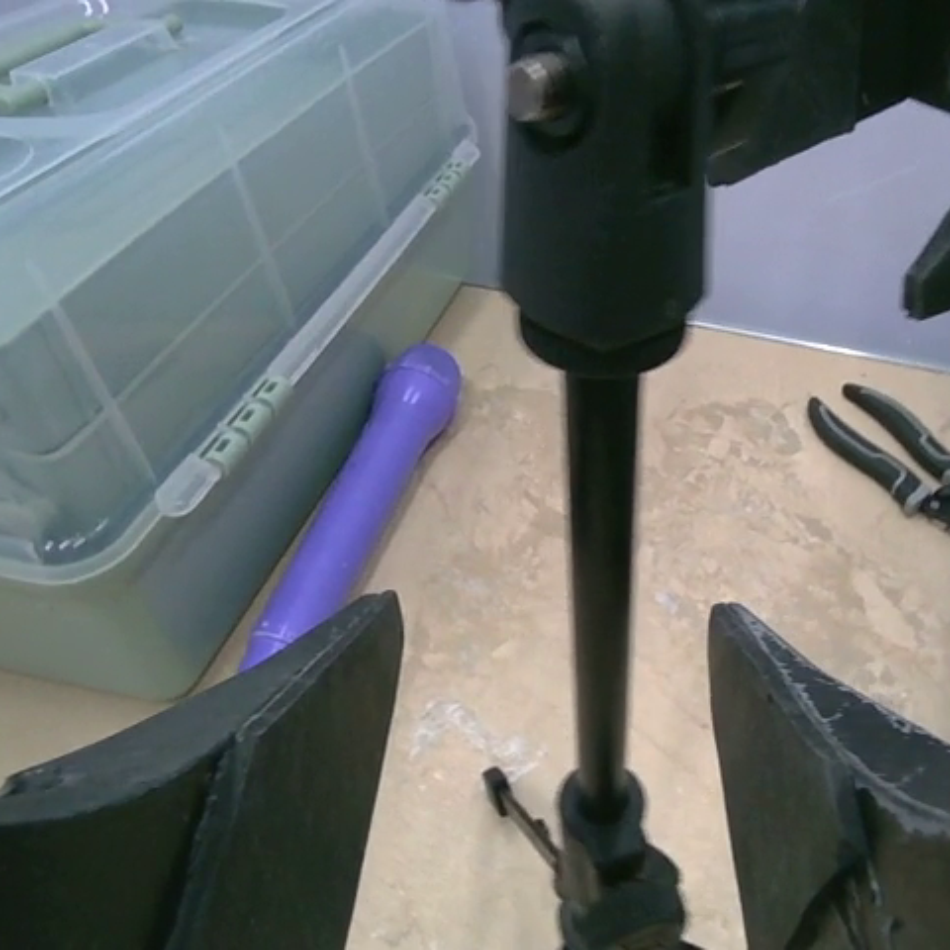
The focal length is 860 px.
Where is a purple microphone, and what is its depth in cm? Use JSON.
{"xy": [418, 394], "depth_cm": 48.3}
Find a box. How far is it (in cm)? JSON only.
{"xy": [109, 238], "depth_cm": 29.5}
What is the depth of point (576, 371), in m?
0.101
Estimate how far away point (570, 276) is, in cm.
9.2
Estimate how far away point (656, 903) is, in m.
0.171
